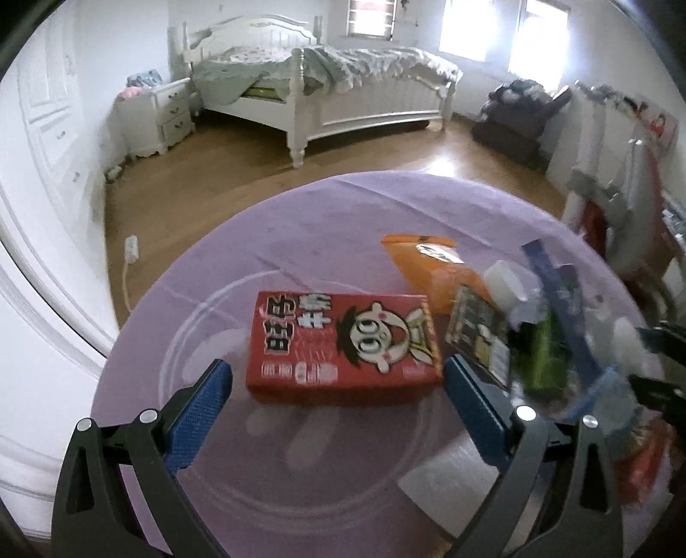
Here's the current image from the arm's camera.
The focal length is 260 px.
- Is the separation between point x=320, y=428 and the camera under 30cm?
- Yes.
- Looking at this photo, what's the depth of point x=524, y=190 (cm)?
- 166.4cm.
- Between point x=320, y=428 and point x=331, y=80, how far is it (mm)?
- 1568mm.
